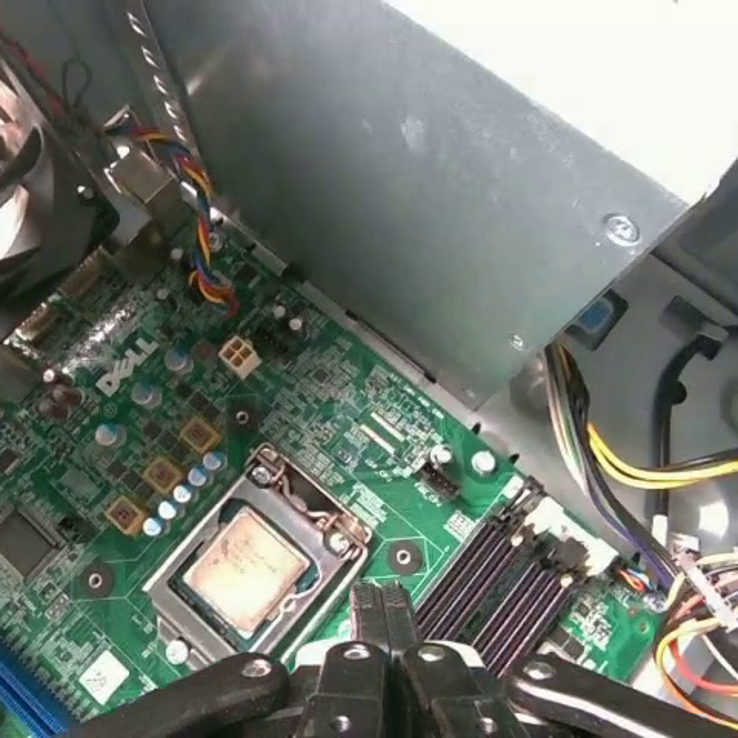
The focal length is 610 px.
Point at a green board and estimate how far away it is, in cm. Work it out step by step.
Location: (329, 403)
Edge pixels: (39, 675), (338, 324)
Size in the image = √((338 − 39)² + (675 − 324)²) = 461 px
True size ≈ 16.1 cm
Depth = focal length × true size / size in the image = 610 × 16.1 / 461 = 21.3 cm
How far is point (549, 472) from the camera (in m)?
0.229
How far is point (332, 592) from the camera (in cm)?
20.9
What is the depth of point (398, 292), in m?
0.194
